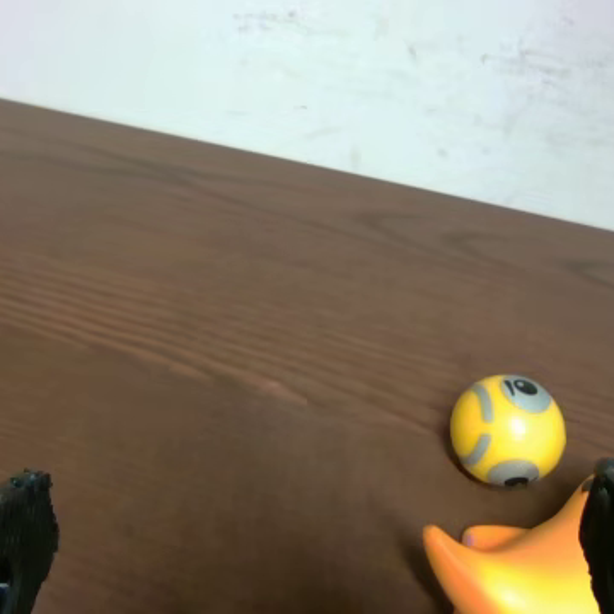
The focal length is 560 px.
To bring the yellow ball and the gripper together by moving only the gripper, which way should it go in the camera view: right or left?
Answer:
Right.
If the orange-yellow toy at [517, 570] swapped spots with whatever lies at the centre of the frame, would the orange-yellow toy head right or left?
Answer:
Left.
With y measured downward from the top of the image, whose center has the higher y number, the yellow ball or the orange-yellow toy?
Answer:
The orange-yellow toy.
